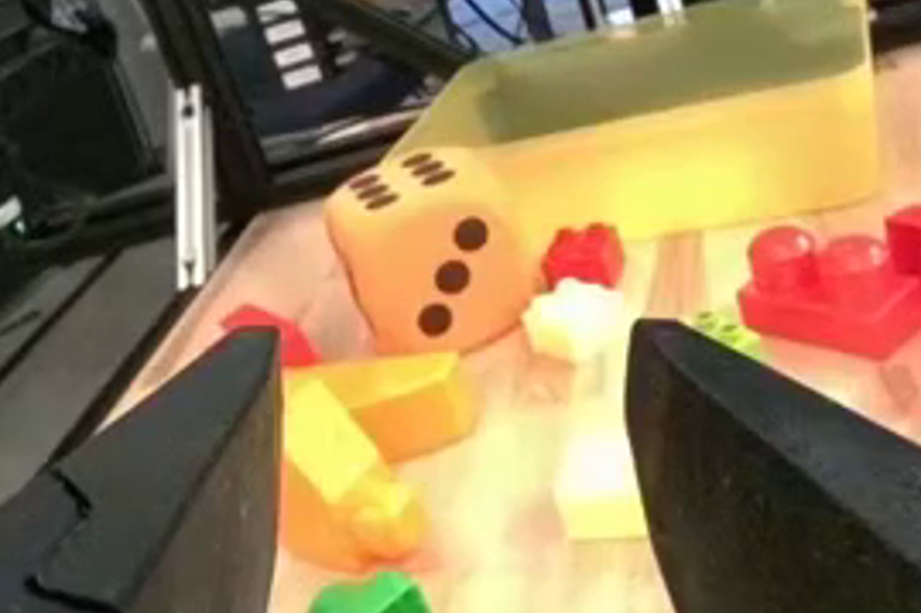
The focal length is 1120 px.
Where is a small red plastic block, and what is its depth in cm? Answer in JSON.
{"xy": [830, 299], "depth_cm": 41.8}
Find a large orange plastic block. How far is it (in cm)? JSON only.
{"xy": [350, 511], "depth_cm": 39.2}
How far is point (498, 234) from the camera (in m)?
0.513
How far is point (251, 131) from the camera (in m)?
0.827
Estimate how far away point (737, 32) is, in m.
0.681
